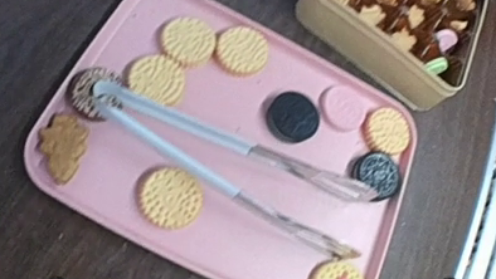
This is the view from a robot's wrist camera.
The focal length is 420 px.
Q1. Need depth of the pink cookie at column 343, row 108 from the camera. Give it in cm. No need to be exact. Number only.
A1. 39

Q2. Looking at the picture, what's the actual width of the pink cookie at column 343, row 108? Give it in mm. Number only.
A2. 45

